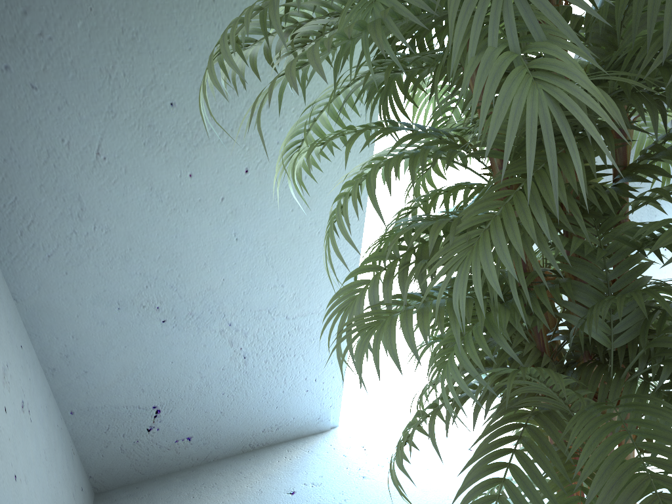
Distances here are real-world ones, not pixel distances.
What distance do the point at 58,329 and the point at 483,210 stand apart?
1565 mm

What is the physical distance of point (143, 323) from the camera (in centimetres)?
196

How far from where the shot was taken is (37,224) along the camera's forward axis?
62.8 inches

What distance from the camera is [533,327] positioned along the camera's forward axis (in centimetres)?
91

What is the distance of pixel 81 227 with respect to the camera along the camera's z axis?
5.40 ft

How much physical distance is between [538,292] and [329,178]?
1087mm

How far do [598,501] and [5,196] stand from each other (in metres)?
1.50

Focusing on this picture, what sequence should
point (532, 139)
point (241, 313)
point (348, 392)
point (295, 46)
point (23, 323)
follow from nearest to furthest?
point (532, 139), point (295, 46), point (23, 323), point (241, 313), point (348, 392)

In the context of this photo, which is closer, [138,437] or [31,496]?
[31,496]

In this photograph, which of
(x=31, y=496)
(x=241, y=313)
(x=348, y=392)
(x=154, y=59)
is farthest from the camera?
(x=348, y=392)

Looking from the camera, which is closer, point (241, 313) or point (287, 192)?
point (287, 192)

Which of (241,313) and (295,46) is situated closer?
(295,46)

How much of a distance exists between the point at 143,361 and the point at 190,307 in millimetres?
296

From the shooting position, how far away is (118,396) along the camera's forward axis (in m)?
2.15

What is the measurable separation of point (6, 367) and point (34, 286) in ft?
0.93

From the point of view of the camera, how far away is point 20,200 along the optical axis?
153cm

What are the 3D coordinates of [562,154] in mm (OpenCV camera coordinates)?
(305, -132, 786)

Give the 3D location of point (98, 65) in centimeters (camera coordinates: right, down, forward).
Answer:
(-56, -44, 138)

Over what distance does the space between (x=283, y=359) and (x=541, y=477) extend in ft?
5.31

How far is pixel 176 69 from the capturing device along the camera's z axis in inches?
57.2

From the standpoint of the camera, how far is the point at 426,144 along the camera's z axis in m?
0.88

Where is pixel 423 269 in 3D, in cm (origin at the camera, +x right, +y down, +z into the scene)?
(12, 2, 78)

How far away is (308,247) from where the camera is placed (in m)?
2.00
